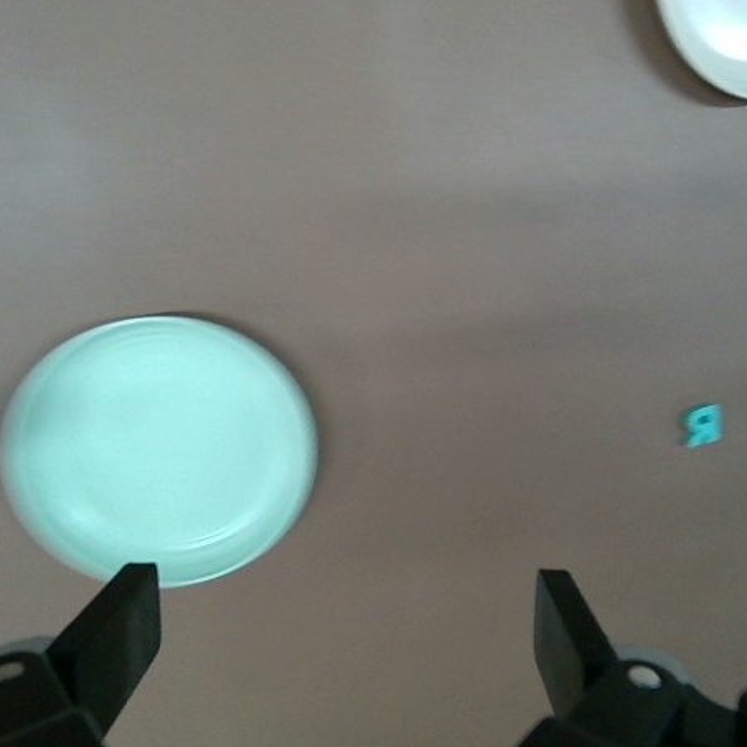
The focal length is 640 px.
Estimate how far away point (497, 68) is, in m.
0.44
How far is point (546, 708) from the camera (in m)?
0.59
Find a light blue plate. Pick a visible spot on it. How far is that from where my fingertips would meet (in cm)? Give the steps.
Where the fingertips would meet: pixel (349, 600), depth ≈ 16.4 cm
Light blue plate: pixel (159, 442), depth ≈ 45.7 cm
Forward = object depth - fingertip depth = 45.7 - 16.4 = 29.3 cm
Right of the fingertips ≈ -15.4 cm
Down from the fingertips ≈ -0.2 cm
Straight-line distance = √(forward² + right² + down²) = √(29.3² + (-15.4)² + (-0.2)²) = 33.1 cm
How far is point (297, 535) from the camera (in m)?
0.50
